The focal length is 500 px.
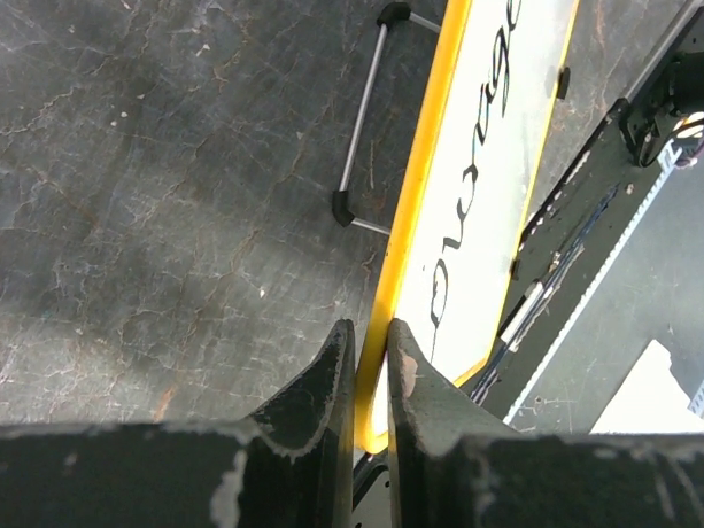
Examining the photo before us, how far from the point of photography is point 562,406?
0.528m

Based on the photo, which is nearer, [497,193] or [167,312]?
[497,193]

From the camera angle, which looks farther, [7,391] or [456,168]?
[7,391]

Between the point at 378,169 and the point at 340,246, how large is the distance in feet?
0.205

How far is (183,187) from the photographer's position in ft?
0.971

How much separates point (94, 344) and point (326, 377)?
0.235 meters

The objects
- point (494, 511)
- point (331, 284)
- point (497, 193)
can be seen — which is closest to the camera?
point (494, 511)

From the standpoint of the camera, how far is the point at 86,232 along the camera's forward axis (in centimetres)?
27.5

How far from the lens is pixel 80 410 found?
28.9cm

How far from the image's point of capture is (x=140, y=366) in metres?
0.301

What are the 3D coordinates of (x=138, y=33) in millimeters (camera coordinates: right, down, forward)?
(-114, -123, 271)

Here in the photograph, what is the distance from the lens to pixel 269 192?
0.323 meters

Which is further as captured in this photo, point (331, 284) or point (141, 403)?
point (331, 284)

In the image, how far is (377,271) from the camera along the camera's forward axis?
1.237 feet

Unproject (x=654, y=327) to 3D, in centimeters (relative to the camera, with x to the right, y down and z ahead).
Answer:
(38.2, 8.1, 60.5)

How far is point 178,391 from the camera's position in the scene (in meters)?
0.316

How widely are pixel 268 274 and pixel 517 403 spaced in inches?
11.80

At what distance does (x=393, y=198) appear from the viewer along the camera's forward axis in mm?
372

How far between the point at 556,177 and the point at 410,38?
0.667 ft

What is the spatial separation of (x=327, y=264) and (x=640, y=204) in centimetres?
39.5

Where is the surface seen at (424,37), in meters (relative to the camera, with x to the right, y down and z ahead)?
(0.053, -0.167, 0.362)

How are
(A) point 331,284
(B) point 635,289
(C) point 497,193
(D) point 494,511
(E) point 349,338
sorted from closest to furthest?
(D) point 494,511, (E) point 349,338, (C) point 497,193, (A) point 331,284, (B) point 635,289

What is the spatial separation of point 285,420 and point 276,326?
0.879 feet
